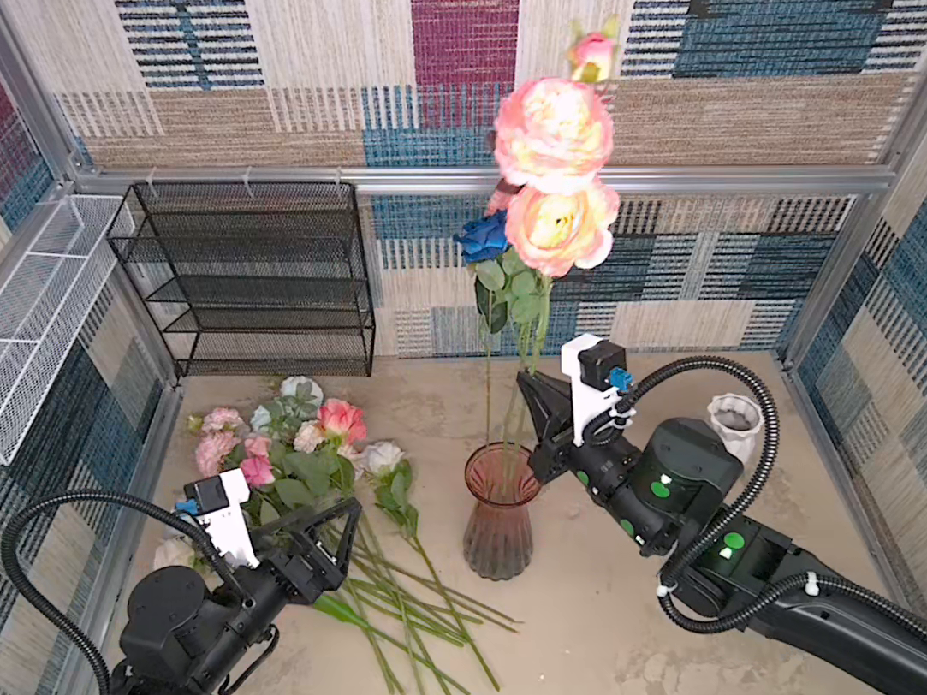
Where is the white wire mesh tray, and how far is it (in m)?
(40, 302), 0.834 m
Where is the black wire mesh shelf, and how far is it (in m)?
(240, 279), 1.127 m
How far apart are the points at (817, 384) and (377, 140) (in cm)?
90.2
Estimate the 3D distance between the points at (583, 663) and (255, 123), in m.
0.872
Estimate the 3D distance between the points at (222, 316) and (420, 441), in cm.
43.0
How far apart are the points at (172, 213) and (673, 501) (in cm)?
89.6
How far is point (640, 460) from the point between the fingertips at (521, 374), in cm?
17.7
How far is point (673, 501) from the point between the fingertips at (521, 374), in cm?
21.1
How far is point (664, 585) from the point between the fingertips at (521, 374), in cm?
24.4
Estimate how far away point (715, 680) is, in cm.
85.6
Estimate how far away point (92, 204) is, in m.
0.961
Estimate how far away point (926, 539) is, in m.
0.937
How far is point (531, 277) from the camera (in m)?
0.753
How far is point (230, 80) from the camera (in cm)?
86.6
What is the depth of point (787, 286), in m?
1.174
